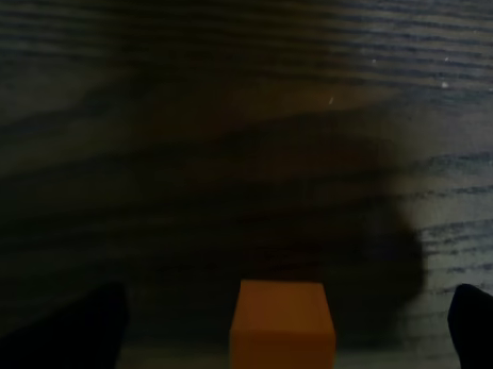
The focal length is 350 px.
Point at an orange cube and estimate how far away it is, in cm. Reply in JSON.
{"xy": [282, 321], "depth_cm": 8.6}
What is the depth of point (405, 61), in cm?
9.7
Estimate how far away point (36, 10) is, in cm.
9.4
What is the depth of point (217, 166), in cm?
10.2
